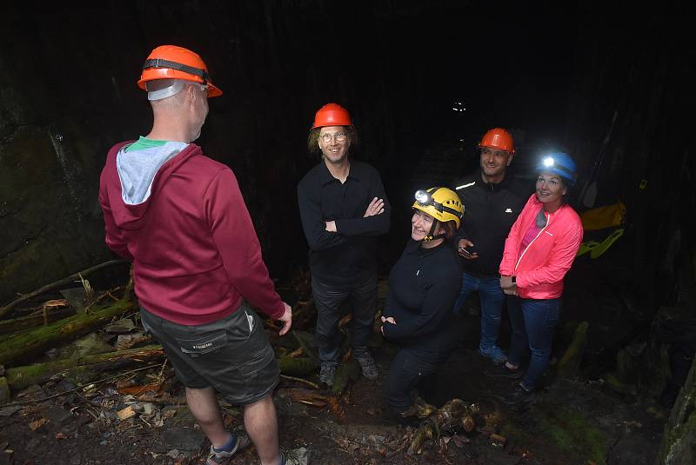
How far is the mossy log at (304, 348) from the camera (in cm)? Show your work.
Edge pixels: (302, 331), (314, 363)
Real size ≈ 35.8 cm
Size in pixels = √((314 − 302)² + (363 − 331)²) = 34 px
Focal length ≈ 420 px
Depth = focal length × real size ÷ size in pixels = 420 × 35.8 ÷ 34 = 442.2 cm
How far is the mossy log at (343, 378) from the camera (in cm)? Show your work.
Edge pixels: (357, 362), (330, 391)
Real size ≈ 38.2 cm
Size in pixels = √((357 − 330)² + (391 − 362)²) = 40 px
Depth = focal length × real size ÷ size in pixels = 420 × 38.2 ÷ 40 = 401.1 cm
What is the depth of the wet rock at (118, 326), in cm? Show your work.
Edge pixels: (104, 329), (135, 323)
Real size ≈ 28.5 cm
Size in pixels = √((135 − 104)² + (329 − 323)²) = 32 px
Depth = focal length × real size ÷ size in pixels = 420 × 28.5 ÷ 32 = 374.1 cm
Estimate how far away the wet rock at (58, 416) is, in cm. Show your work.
Edge pixels: (42, 415), (72, 415)
Real size ≈ 21.1 cm
Size in pixels = 72 − 42 = 30 px
Depth = focal length × real size ÷ size in pixels = 420 × 21.1 ÷ 30 = 295.4 cm
